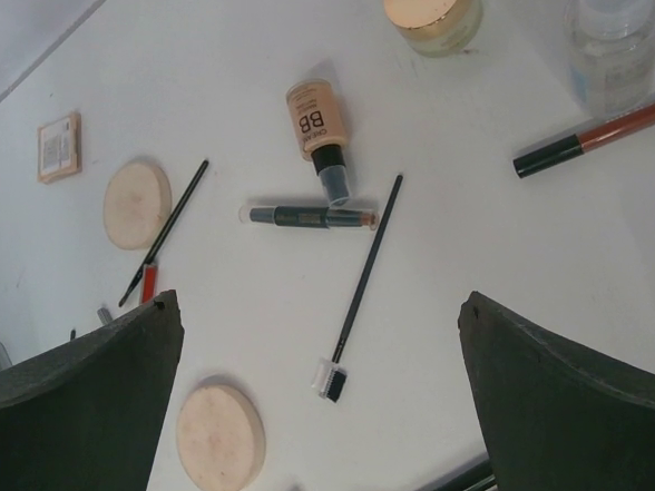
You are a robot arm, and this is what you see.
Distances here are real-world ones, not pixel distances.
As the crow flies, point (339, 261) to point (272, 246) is sixty-five millimetres.
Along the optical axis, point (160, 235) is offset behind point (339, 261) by ninety-five millimetres.
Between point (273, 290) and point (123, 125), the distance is two hundred sixty-six millimetres.
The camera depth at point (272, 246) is four hundred one millimetres.
